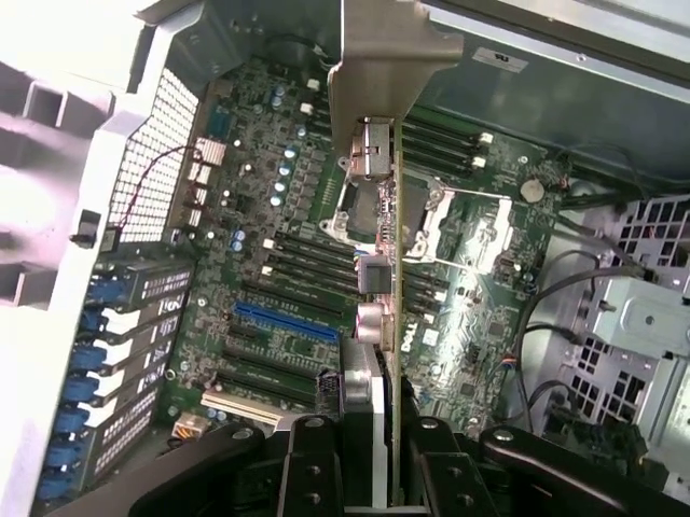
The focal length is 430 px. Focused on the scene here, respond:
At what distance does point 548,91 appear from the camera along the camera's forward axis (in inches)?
10.21

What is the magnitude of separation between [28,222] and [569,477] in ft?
1.455

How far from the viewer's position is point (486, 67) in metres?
0.258

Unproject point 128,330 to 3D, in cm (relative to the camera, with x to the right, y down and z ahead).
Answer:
(-13.8, 4.3, 27.0)

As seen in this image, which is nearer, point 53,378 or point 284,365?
point 53,378

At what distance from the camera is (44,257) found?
375mm

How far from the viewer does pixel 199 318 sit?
1.203ft

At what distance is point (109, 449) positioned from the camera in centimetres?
28.7

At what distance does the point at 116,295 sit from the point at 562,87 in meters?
0.289

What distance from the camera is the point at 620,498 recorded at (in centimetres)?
7.8

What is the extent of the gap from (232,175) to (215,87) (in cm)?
6.9

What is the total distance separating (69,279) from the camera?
21.3 centimetres

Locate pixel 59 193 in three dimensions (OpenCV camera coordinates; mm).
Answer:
(-253, -62, 373)

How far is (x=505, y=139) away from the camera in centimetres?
35.7

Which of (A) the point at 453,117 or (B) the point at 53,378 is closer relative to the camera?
(B) the point at 53,378

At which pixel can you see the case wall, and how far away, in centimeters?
[43,248], 37.5 centimeters

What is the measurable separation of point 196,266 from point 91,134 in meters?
0.150

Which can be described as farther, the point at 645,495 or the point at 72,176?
the point at 72,176
